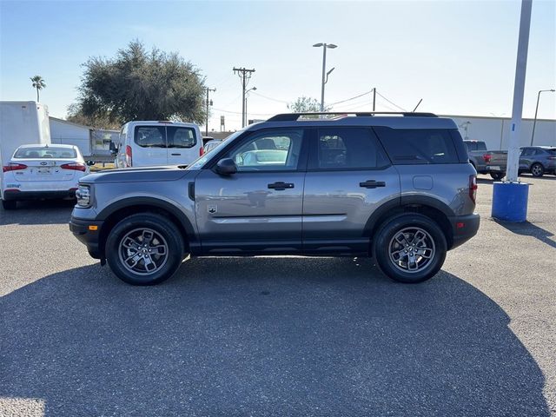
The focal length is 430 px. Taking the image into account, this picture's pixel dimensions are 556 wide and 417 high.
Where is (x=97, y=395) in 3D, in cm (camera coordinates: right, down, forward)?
(-122, 126, 293)

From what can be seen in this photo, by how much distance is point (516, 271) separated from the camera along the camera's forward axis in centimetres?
582

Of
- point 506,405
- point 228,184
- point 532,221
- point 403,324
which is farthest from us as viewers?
point 532,221

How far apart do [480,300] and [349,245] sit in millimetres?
1536

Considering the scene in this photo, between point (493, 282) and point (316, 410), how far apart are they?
352 cm

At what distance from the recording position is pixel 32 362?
3.35m

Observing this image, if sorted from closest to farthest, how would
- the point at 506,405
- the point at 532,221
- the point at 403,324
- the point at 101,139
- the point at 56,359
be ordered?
the point at 506,405 < the point at 56,359 < the point at 403,324 < the point at 532,221 < the point at 101,139

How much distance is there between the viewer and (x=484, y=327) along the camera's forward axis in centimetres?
402

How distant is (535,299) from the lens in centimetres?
479

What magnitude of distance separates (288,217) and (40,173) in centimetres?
727

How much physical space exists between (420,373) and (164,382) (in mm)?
1876

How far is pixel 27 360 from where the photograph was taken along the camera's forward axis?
338 centimetres

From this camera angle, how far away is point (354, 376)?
3201 millimetres

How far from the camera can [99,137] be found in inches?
1769

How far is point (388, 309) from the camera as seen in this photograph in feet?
14.6

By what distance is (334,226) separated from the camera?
513cm

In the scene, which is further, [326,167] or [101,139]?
[101,139]

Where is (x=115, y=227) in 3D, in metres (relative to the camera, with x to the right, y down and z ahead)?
(-1.88, 0.22, 5.01)

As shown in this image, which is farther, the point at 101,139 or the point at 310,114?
the point at 101,139

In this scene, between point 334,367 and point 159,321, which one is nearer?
point 334,367

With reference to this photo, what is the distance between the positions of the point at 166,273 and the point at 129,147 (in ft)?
19.2

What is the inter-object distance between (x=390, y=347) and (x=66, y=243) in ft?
18.6

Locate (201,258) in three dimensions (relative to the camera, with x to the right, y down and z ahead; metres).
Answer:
(-1.11, 0.72, 6.28)
